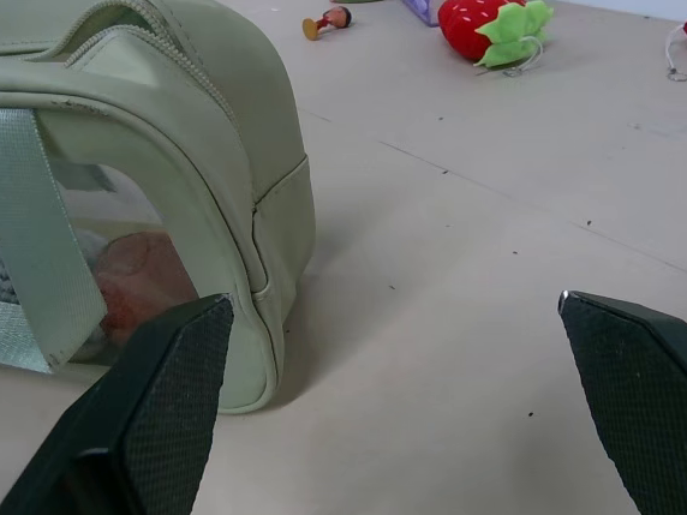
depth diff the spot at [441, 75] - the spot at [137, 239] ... 25.4 cm
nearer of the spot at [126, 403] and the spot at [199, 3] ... The spot at [126, 403]
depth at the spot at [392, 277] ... 25.1 cm
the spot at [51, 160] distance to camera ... 13.1 cm
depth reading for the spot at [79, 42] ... 13.3 cm
